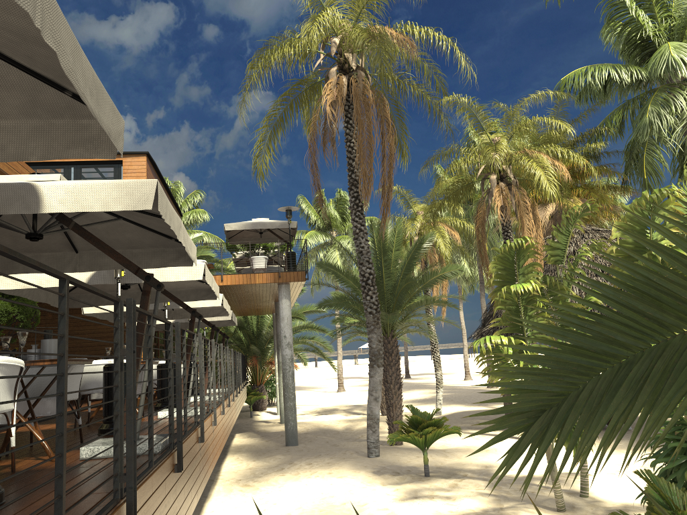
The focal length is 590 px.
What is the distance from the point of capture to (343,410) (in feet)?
91.5

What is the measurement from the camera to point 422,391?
128 ft

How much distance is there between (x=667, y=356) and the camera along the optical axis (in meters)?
1.18

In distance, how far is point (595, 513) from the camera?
8528 millimetres

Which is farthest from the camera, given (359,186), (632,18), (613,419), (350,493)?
(632,18)

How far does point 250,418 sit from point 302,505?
60.1 feet

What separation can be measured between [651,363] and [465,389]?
39.4 meters

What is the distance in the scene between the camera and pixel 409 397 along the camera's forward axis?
114 ft

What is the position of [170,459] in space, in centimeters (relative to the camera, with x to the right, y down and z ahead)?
(-127, 157, 436)

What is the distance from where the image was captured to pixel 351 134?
1564cm

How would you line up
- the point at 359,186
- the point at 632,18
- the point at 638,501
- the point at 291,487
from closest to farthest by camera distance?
the point at 638,501
the point at 291,487
the point at 359,186
the point at 632,18

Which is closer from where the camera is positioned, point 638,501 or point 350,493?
point 638,501

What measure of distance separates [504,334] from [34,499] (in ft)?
52.8

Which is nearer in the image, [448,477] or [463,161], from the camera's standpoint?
[448,477]

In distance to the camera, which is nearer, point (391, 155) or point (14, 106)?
point (14, 106)

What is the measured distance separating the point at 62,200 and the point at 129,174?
580 inches

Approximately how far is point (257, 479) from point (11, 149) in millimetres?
10994

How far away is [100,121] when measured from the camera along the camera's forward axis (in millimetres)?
2518

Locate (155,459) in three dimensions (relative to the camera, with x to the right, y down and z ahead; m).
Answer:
(-1.33, 1.51, 4.20)

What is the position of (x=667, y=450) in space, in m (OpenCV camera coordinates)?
(2.82, 1.78, 5.18)

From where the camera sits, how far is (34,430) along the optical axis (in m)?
4.52

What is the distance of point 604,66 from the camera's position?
22.5 m

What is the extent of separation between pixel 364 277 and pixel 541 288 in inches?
243
